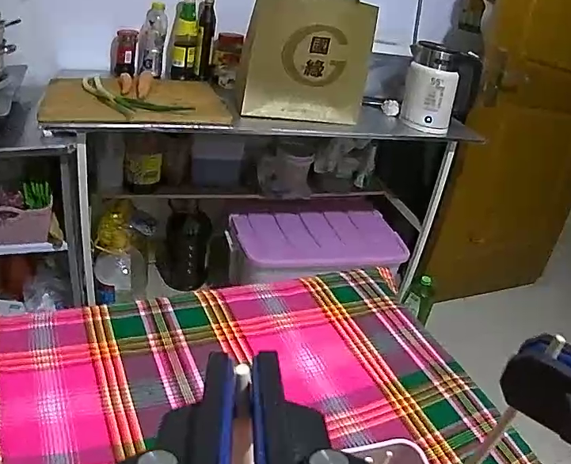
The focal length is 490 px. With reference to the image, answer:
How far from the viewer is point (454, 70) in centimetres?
122.4

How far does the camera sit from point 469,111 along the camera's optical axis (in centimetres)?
133.9

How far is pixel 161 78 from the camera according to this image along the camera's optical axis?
138.5 centimetres

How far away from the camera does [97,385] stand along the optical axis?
1.461 feet

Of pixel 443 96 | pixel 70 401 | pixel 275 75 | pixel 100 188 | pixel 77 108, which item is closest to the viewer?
pixel 70 401

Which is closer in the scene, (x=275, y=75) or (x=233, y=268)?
(x=275, y=75)

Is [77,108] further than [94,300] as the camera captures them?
No

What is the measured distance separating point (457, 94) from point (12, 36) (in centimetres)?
128.8

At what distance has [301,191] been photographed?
1.578m

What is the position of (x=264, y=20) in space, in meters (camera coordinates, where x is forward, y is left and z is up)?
(1.016, 0.039, 0.471)

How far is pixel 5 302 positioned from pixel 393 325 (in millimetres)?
1185

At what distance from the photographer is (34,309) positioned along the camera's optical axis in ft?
4.150

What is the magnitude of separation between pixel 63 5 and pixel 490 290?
1.915 meters

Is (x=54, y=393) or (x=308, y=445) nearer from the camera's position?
(x=308, y=445)

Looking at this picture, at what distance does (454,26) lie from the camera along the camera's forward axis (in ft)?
5.427

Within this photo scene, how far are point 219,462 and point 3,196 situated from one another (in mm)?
1127

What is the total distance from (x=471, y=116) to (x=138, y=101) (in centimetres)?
96.4

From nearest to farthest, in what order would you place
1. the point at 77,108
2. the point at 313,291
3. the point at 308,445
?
the point at 308,445 → the point at 313,291 → the point at 77,108

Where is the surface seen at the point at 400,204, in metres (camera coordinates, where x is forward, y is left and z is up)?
(1.615, -0.388, 0.092)

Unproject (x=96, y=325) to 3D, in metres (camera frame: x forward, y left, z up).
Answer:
(0.518, 0.214, -0.106)

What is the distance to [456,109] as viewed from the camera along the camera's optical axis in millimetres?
1309

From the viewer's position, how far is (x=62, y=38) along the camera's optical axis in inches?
48.75

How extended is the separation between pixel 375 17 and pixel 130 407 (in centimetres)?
99.8
